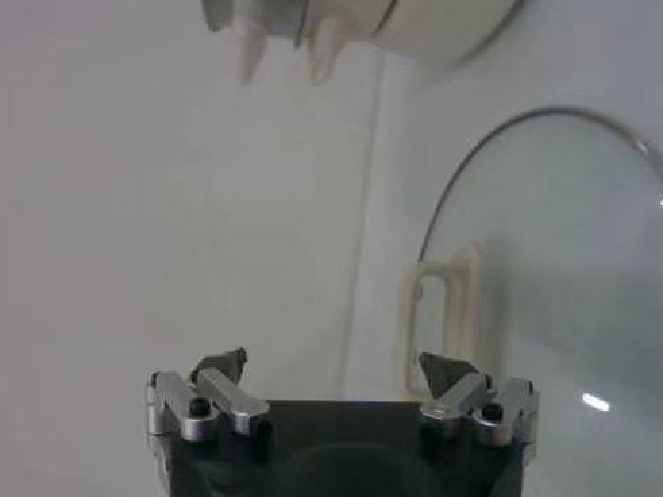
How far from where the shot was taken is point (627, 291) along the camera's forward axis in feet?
0.707

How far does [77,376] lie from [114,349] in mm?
63

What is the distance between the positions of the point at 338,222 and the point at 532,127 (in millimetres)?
386

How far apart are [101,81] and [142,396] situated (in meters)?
0.445

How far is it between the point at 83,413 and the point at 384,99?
608 millimetres

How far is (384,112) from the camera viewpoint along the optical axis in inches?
23.47

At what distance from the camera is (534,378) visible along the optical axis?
10.72 inches

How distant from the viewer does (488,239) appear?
33.4 cm

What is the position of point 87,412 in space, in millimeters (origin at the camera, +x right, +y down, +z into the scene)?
(-349, 233, 616)

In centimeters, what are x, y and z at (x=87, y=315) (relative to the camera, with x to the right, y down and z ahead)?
(-34.4, 9.4, 61.0)

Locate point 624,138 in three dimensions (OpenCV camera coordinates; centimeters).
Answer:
(14.6, -5.5, 22.5)

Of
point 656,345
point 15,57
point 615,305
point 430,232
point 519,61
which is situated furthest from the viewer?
point 15,57

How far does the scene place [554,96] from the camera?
0.276 metres

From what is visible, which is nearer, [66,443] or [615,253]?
[615,253]

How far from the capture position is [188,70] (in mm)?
615

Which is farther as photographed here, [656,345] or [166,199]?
[166,199]

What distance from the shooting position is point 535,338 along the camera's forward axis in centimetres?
27.4

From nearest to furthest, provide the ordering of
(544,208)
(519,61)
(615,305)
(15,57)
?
1. (615,305)
2. (544,208)
3. (519,61)
4. (15,57)

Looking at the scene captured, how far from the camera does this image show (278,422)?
15.7cm

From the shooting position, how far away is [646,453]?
19.8 centimetres

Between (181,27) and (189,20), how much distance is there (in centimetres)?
1.5

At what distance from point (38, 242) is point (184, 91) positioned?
291 millimetres

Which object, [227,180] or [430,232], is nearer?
[430,232]
